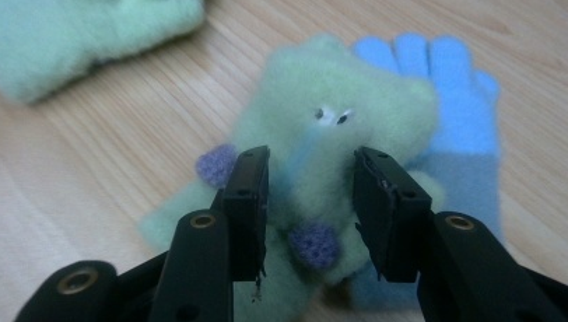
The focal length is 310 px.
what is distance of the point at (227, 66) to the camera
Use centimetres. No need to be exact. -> Roughly 15 cm
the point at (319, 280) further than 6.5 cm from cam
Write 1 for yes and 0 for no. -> 1
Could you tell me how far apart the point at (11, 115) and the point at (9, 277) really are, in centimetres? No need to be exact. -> Roughly 7 cm
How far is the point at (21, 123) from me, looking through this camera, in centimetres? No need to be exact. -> Roughly 12 cm
